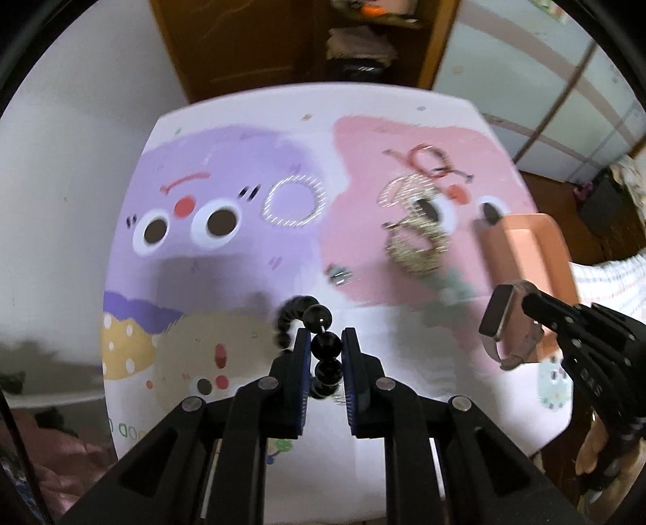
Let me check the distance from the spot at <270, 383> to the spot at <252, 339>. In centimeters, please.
16.7 cm
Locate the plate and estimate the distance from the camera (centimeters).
Plate not found
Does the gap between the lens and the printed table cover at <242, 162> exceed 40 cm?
No
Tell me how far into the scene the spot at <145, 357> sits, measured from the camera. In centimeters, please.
22.3 cm
